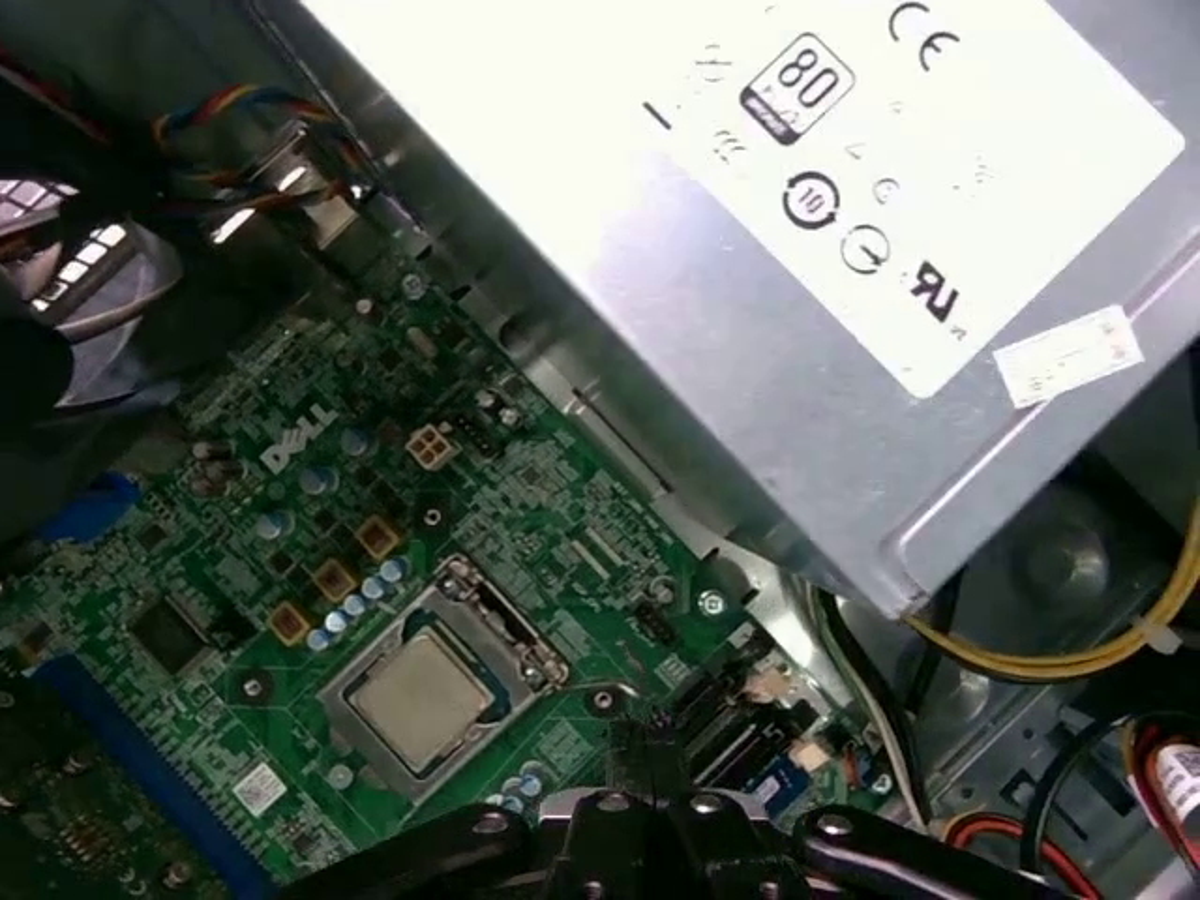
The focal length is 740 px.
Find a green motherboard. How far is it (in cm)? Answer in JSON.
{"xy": [385, 604], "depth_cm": 22.2}
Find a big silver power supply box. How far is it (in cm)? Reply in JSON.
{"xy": [869, 244], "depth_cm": 8.4}
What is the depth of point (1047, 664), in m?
0.167
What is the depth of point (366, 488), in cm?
22.6
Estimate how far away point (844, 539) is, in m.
0.083
